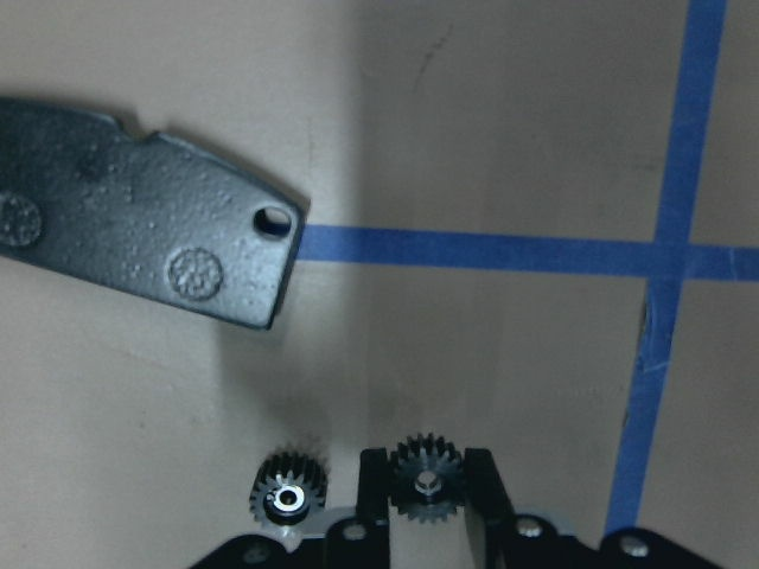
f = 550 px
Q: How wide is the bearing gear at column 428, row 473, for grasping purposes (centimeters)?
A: 1.8 centimetres or so.
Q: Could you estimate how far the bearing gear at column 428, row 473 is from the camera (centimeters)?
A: I'd estimate 14.7 centimetres.
